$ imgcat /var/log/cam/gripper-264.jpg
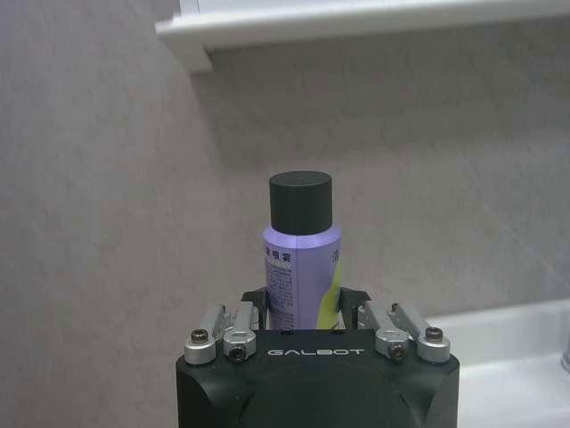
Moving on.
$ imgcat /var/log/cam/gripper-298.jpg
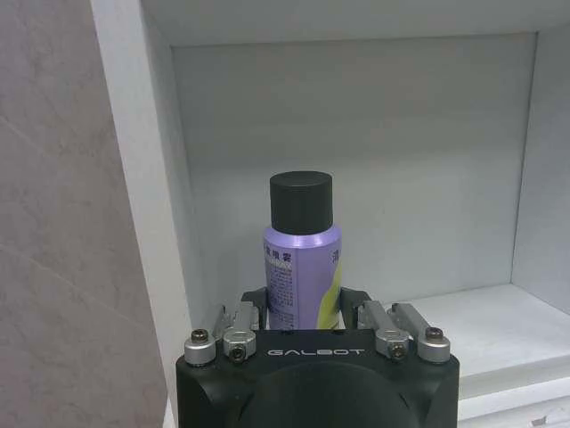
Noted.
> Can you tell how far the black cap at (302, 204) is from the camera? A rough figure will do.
Approximately 17 cm.
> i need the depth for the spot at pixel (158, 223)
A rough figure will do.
Approximately 15 cm.
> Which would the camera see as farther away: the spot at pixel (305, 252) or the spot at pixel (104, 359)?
The spot at pixel (104, 359).
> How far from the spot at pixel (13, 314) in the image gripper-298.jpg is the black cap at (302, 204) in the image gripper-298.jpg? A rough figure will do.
Approximately 23 cm.
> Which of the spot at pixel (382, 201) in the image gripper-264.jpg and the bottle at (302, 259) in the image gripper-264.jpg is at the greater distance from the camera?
The spot at pixel (382, 201) in the image gripper-264.jpg.
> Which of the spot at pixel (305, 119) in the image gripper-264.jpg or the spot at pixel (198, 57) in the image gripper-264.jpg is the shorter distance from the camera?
The spot at pixel (198, 57) in the image gripper-264.jpg.
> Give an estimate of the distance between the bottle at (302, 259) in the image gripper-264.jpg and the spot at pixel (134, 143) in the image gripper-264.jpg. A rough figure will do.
Approximately 36 cm.
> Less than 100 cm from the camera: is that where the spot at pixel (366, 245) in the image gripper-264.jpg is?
Yes.
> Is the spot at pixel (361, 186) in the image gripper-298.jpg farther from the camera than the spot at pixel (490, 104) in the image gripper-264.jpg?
No.
